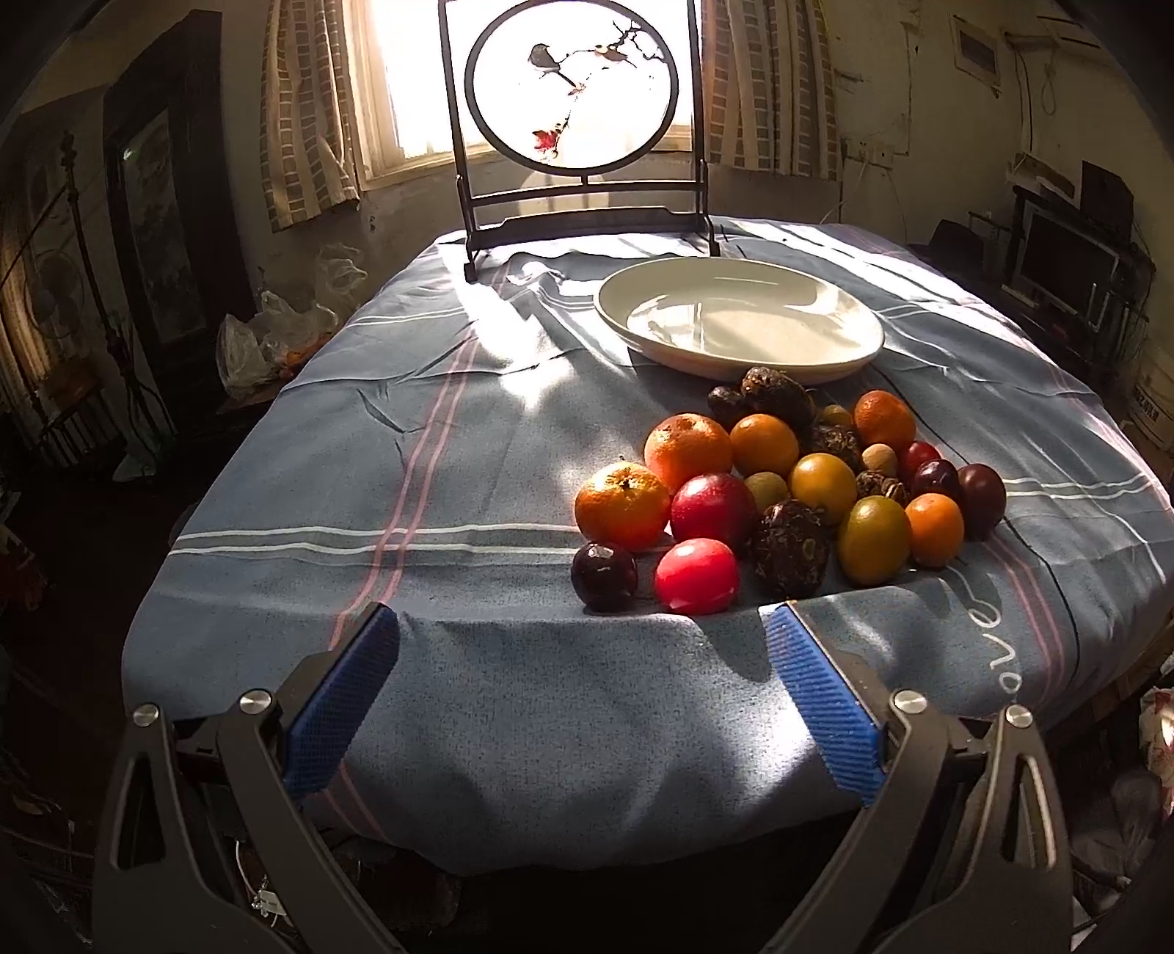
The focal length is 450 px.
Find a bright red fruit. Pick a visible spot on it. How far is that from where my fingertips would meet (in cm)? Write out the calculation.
Where the fingertips would meet: pixel (581, 599), depth ≈ 13.1 cm
Bright red fruit: pixel (696, 576), depth ≈ 16.4 cm
Ahead = object depth − fingertip depth = 16.4 − 13.1 = 3.3 cm
Right of the fingertips ≈ 4.3 cm
Down from the fingertips ≈ 0.1 cm
Straight-line distance = √(ahead² + right² + down²) = √(3.3² + 4.3² + 0.1²) = 5.4 cm
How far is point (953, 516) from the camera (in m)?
0.162
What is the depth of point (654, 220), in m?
0.588
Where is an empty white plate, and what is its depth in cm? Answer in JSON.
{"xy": [742, 319], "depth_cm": 38.2}
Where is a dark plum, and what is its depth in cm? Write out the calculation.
Position in the image: (604, 576)
Edges: (570, 570), (637, 588)
Size in the image = √((637 − 570)² + (588 − 570)²) = 69 px
Real size ≈ 2.7 cm
Distance = focal length × real size ÷ size in the image = 450 × 2.7 ÷ 69 = 17.6 cm
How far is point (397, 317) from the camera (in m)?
0.451
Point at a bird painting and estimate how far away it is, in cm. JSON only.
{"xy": [580, 95], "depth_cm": 45.5}
